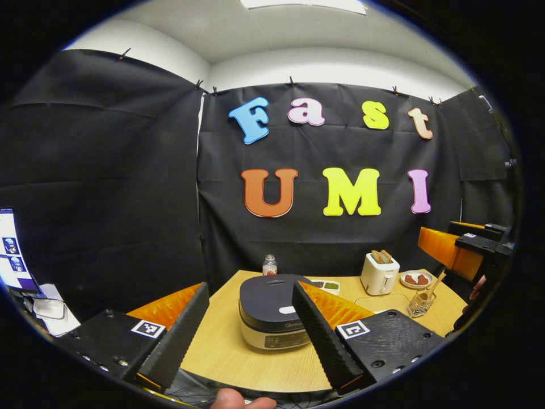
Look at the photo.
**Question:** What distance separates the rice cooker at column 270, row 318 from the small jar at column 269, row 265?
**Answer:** About 0.411 meters

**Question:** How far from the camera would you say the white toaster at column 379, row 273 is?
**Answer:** About 0.566 meters

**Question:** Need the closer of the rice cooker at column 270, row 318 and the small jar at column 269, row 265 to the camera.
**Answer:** The rice cooker

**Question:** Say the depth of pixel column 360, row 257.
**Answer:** About 0.887 meters

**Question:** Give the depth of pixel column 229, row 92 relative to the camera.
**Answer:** About 0.993 meters

